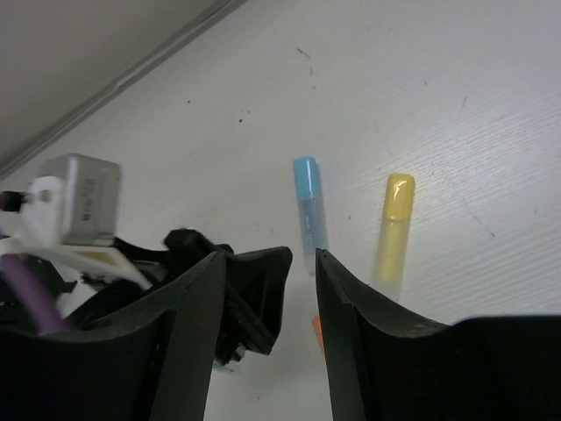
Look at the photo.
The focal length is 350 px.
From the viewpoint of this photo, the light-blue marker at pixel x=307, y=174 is 35cm away.
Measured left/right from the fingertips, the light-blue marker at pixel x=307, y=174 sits 3cm right.
